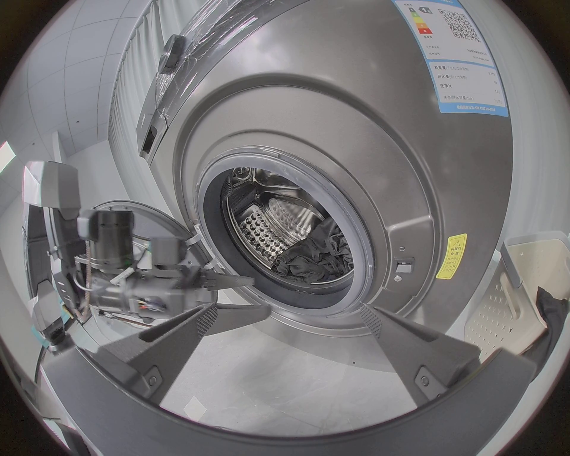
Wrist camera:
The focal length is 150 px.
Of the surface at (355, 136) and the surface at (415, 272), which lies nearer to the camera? The surface at (355, 136).
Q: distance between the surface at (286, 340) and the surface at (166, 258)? About 20.6 inches.
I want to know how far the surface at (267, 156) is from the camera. About 5.8 inches.
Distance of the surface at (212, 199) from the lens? About 10.7 inches.
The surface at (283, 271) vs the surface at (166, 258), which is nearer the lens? The surface at (166, 258).
